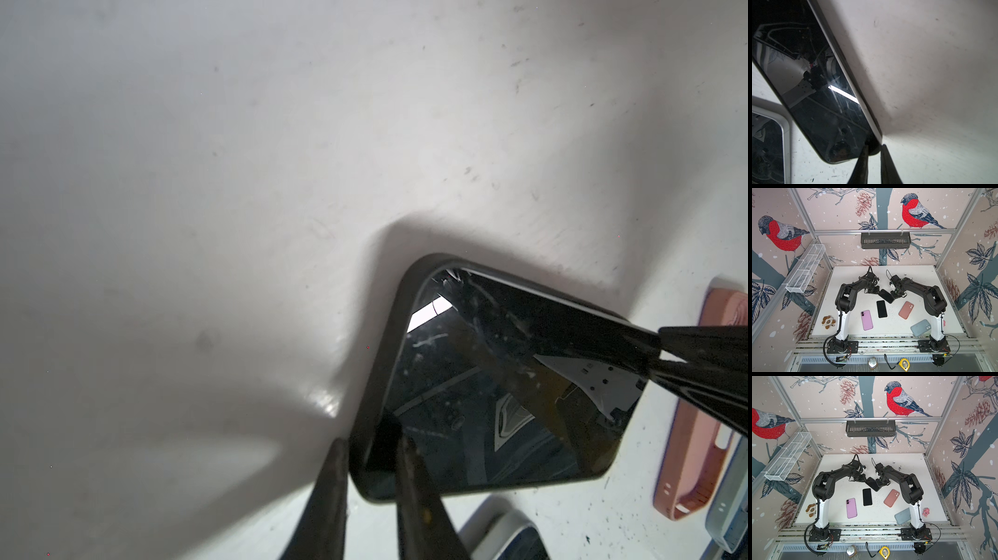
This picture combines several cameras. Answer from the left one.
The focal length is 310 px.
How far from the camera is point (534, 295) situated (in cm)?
10.6

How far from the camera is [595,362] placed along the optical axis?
13.0 cm

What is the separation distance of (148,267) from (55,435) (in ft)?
0.12

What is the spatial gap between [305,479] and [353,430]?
1.9 centimetres

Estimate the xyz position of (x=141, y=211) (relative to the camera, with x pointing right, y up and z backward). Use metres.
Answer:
(-0.047, 0.013, -0.063)

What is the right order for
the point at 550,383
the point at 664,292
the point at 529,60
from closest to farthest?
the point at 529,60 → the point at 550,383 → the point at 664,292

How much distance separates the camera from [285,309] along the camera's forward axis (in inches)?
3.16

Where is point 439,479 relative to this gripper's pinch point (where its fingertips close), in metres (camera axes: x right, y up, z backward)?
(0.024, -0.013, -0.011)

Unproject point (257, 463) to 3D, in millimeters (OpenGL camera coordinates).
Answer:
(-32, -47, -86)

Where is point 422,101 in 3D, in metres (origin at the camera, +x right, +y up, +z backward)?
(0.013, 0.045, -0.084)

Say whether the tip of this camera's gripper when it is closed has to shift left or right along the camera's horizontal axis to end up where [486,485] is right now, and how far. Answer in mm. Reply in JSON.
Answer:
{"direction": "right", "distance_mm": 43}

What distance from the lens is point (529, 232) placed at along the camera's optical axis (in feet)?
0.37

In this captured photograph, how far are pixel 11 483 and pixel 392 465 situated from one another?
86 mm

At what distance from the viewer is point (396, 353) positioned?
0.291ft

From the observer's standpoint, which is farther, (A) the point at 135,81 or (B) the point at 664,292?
(B) the point at 664,292

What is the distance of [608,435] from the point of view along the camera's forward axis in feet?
0.49

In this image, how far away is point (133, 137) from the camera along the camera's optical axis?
0.195 ft

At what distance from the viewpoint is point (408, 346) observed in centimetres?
9.0

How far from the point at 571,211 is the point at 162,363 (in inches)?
5.52

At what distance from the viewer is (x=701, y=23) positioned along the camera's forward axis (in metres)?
0.14

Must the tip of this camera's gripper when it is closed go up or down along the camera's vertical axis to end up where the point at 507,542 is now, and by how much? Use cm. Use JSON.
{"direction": "down", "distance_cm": 4.9}

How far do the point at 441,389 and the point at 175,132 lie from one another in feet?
0.30

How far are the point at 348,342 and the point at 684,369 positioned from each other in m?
0.14

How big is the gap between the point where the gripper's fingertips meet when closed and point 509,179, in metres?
0.09

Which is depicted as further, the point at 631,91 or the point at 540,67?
the point at 631,91

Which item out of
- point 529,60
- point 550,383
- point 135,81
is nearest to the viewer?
point 135,81

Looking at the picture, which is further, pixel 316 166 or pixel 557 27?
pixel 557 27
